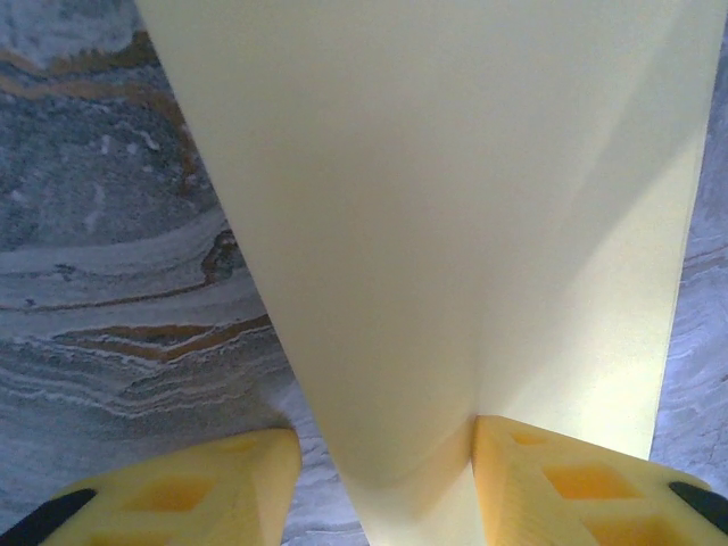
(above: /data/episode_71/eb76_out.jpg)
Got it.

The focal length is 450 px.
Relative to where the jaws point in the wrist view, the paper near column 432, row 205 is 4.9 cm up.
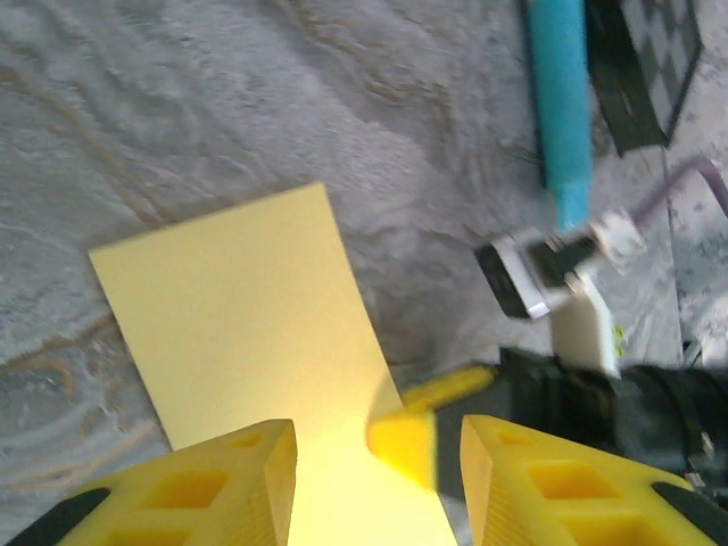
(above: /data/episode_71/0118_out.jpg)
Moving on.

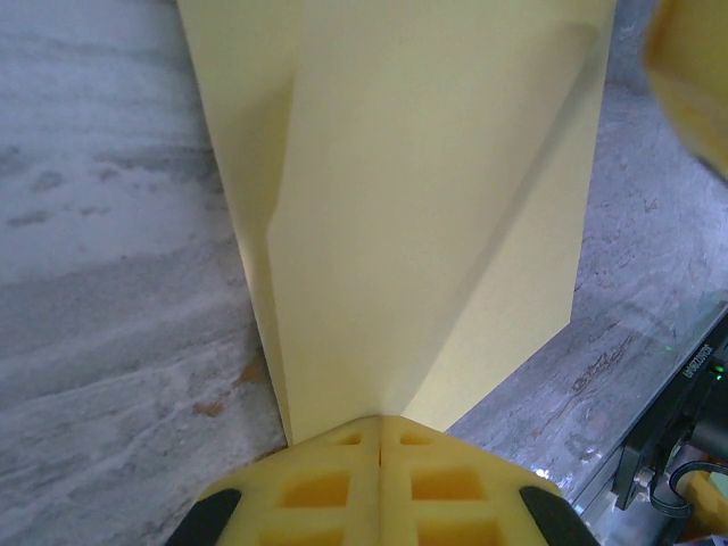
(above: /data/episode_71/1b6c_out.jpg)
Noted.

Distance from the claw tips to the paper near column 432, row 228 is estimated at 4.6 cm.
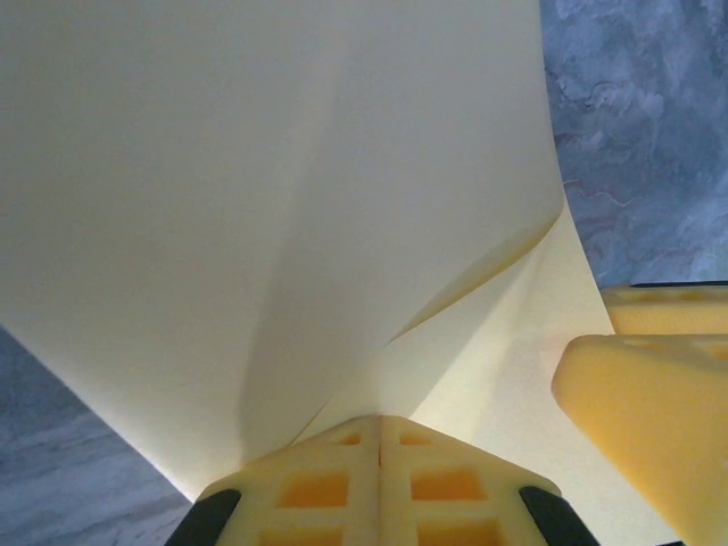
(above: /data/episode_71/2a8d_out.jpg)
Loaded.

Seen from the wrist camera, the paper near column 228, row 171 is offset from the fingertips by 2.0 cm left.
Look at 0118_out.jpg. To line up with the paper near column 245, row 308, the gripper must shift left.
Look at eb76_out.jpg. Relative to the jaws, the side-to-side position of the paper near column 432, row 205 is 0.9 cm right.
